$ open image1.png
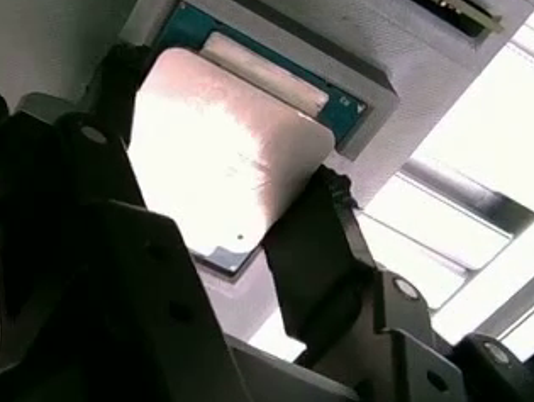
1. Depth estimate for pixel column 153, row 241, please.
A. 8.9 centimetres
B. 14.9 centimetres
A
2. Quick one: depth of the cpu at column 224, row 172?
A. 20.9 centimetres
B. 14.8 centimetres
B
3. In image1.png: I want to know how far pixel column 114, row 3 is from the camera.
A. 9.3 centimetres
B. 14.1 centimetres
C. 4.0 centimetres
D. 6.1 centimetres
B
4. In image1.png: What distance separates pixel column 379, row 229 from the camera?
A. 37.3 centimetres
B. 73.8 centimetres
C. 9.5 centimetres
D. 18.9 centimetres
D
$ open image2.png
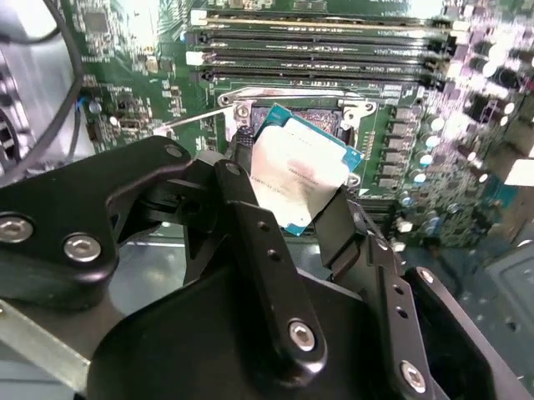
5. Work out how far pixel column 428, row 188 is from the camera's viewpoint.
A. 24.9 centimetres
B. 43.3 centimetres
A
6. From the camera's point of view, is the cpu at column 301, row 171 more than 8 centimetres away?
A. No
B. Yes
B
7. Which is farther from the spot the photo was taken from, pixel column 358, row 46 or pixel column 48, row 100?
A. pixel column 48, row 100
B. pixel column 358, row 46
A
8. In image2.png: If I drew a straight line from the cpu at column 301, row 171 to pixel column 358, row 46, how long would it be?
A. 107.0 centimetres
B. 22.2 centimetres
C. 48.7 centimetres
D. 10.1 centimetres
D
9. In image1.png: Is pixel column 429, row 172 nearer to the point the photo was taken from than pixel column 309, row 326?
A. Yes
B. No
B
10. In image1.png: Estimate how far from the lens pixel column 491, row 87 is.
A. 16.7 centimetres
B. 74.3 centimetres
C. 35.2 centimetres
A
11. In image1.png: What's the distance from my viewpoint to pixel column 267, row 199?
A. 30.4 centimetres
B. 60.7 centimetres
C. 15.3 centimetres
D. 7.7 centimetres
C
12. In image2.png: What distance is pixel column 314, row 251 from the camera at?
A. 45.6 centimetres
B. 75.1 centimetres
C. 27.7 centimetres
C
